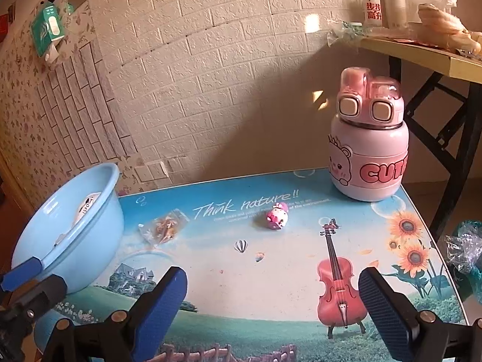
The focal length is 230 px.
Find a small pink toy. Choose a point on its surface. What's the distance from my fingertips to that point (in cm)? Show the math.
Where the fingertips would meet: at (274, 267), depth ≈ 12.9 cm
Small pink toy: at (278, 218), depth ≈ 26.4 cm
Ahead = object depth - fingertip depth = 26.4 - 12.9 = 13.5 cm
Right of the fingertips ≈ 0.5 cm
Down from the fingertips ≈ -2.0 cm
Total distance = sqrt(ahead^2 + right^2 + down^2) = sqrt(13.5^2 + 0.5^2 + (-2.0)^2) = 13.7 cm
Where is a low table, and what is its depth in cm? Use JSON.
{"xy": [234, 283], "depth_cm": 22.2}
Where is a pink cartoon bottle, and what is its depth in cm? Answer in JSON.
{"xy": [368, 145], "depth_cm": 22.8}
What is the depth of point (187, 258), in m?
0.257
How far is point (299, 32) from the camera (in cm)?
58.5
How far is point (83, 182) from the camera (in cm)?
32.4
